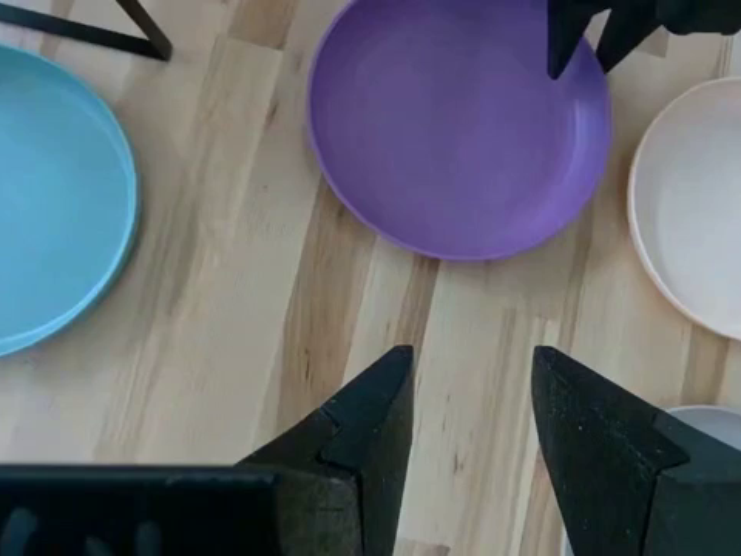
In this image, how far are the gripper's fingertips from the teal plate at pixel column 37, row 195? ~0.323 m
How far is the purple plate at pixel column 463, row 141 beyond where the jaws currently end, along the gripper axis? ~0.253 m
by how far is the purple plate at pixel column 463, row 141 above or below the gripper axis in the wrist cam image Up by 0.030 m
